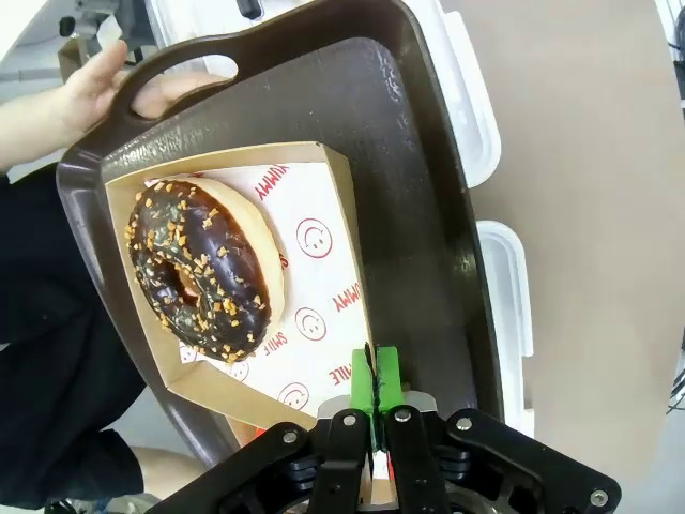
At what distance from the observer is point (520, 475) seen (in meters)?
0.08

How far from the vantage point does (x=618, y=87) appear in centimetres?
31.3

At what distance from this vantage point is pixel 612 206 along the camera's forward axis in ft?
1.19

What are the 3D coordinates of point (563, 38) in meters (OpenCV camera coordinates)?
(0.235, -0.236, 0.313)

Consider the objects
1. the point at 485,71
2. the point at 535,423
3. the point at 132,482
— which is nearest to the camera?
the point at 485,71

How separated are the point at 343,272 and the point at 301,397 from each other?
3.05 inches

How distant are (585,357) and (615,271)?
0.413ft

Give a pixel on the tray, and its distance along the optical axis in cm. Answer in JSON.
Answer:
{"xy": [428, 246], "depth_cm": 18.8}

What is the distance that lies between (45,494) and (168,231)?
1.689ft

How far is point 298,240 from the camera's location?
0.16 metres

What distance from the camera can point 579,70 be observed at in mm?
321

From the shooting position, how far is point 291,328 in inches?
7.06

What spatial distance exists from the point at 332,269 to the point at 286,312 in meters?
0.03

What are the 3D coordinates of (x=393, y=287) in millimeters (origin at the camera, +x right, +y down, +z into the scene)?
(27, 13, 197)

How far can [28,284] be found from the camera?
1.197 ft

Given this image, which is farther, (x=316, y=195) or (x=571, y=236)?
(x=571, y=236)

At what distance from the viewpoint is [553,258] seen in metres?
0.41

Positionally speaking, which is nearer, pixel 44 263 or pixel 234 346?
pixel 234 346
